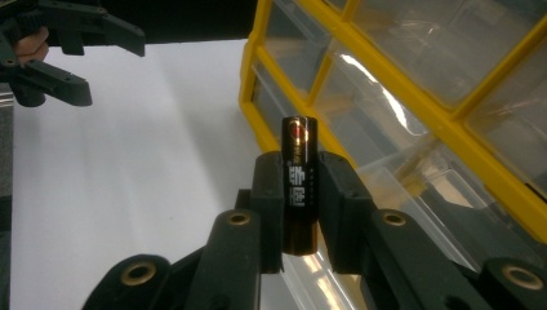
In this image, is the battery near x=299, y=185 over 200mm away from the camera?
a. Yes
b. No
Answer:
b
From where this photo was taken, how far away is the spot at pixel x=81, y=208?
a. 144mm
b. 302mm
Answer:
b
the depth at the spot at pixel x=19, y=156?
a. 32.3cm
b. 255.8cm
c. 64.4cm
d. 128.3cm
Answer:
a
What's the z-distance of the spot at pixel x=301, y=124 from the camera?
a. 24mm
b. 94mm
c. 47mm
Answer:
b
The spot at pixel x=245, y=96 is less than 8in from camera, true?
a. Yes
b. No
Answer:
b
